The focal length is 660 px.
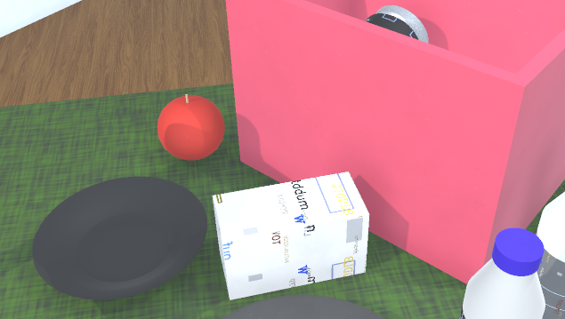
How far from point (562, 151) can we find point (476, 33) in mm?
150

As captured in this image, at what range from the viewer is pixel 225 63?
251.7 centimetres

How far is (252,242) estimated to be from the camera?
561 millimetres

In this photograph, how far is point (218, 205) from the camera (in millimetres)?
587

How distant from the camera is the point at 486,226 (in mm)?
553

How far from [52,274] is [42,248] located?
0.036 m

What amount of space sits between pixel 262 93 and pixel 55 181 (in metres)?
0.260

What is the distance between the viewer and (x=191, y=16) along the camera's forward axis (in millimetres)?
2832

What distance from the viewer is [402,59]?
0.523m

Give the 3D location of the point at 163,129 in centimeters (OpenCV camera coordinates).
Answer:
(-13.1, -3.3, 72.6)

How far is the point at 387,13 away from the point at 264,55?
0.144 meters

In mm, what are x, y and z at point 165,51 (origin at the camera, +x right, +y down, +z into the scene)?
(-462, -427, 2605)

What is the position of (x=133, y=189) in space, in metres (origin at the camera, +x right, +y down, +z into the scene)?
(-0.157, 0.032, 0.701)

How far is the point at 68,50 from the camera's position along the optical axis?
2.633 m

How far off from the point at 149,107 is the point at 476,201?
45.9 cm

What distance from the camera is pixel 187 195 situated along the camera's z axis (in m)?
0.683

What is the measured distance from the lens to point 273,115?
673 millimetres
